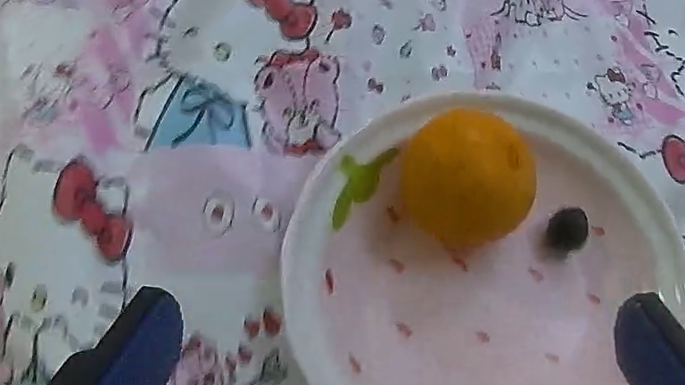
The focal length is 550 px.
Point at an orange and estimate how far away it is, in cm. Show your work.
Location: (470, 172)
Opposite edges: (419, 226), (516, 129)
Apparent size = sqrt((516 - 419)^2 + (226 - 129)^2) = 137 px
Real size: about 6.1 cm
Depth = focal length * real size / apparent size = 550 * 6.1 / 137 = 24.5 cm
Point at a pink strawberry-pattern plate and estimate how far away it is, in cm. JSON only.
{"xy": [470, 373], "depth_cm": 23.1}
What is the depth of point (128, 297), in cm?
20.7
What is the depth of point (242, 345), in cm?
21.3
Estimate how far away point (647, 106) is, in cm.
31.9
